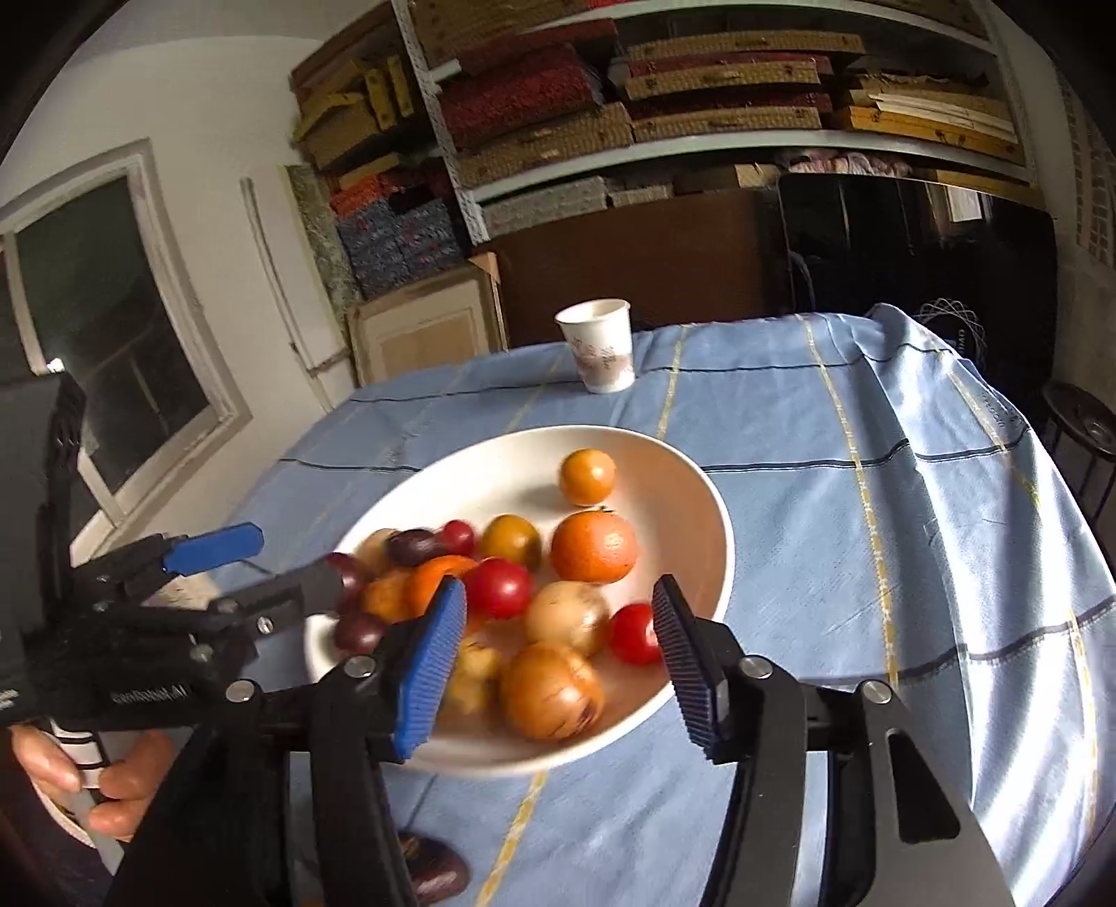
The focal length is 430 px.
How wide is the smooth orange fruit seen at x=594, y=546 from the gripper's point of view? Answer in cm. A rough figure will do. 4 centimetres
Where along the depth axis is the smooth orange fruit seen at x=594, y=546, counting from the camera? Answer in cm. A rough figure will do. 21 centimetres
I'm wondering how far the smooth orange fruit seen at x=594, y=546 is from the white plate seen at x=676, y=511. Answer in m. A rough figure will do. 0.07 metres
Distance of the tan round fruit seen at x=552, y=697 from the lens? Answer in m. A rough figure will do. 0.14 metres
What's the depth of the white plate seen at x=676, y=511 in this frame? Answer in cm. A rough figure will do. 25 centimetres
